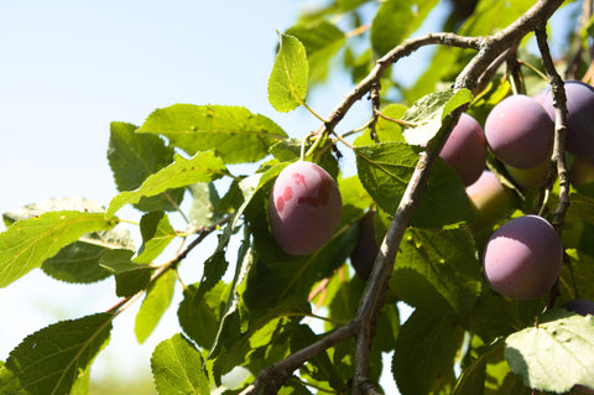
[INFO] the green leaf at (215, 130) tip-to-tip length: 7 centimeters.
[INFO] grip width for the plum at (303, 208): 3 centimeters.
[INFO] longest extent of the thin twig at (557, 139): 14 centimeters.
